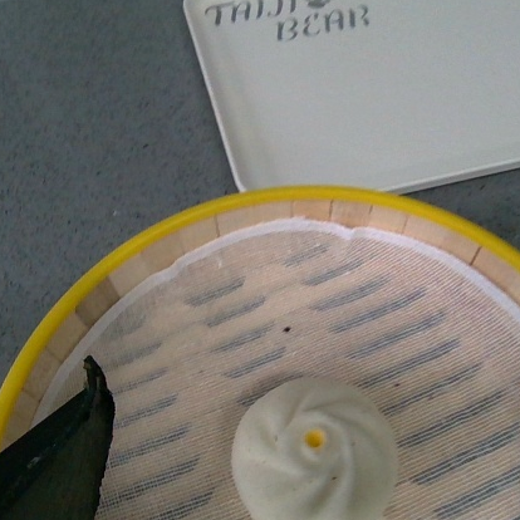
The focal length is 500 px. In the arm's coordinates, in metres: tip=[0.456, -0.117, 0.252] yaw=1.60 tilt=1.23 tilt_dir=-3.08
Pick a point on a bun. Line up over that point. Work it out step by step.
Bun: at (314, 460)
Spot straight below the gripper: (314, 507)
Offset right in the image: about 0.000 m
Offset up in the image: about 0.013 m
Image right, in the arm's axes = (cos(yaw), sin(yaw)) = (cos(1.60), sin(1.60)) = (-0.029, 1.000)
Image up, in the arm's axes = (-sin(yaw), cos(yaw)) = (-1.000, -0.029)
Move = offset right * image right + offset up * image up = 0.000 * (-0.029, 1.000) + 0.013 * (-1.000, -0.029) = (-0.013, 0.000) m
New position = tip + move = (0.456, -0.117) + (-0.013, 0.000) = (0.443, -0.117) m
Distance to move = sqrt((-0.013)^2 + 0.000^2) = 0.013 m
Lined up before the move (within 0.02 m)? 0.013 < 0.02, so yes
